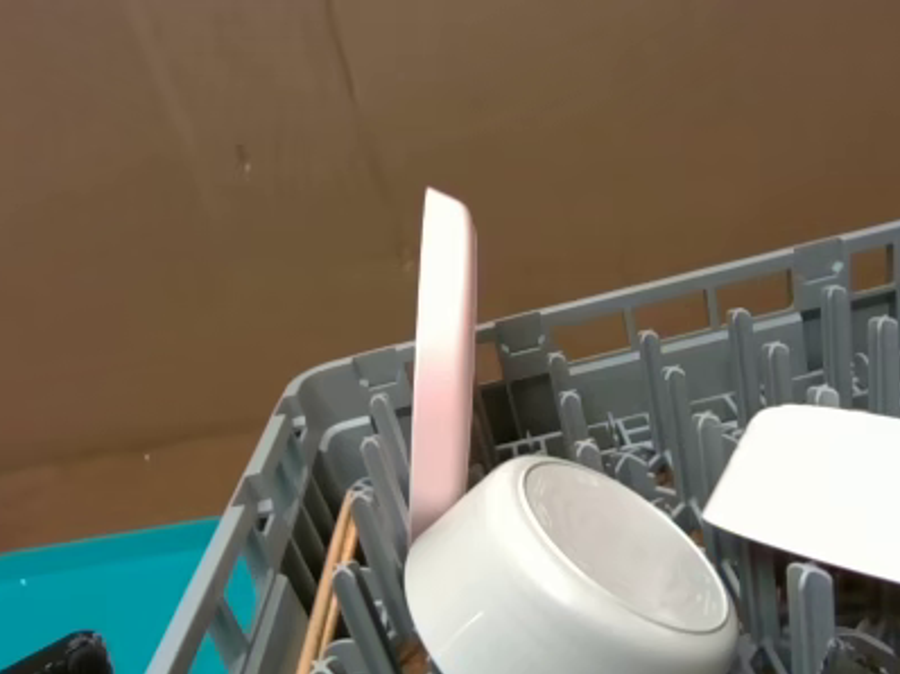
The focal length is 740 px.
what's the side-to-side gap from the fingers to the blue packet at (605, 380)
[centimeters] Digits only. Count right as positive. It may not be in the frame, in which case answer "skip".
skip
Hey, is the plate at (444, 340) within 30cm of your fingertips right now? Yes or no? It may not be in the frame, in which case answer "skip".
Yes
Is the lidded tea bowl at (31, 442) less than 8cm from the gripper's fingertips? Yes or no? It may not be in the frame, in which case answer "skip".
skip
Find the bowl and give the pixel. It may not be in the frame, in which case answer "skip".
(570, 611)
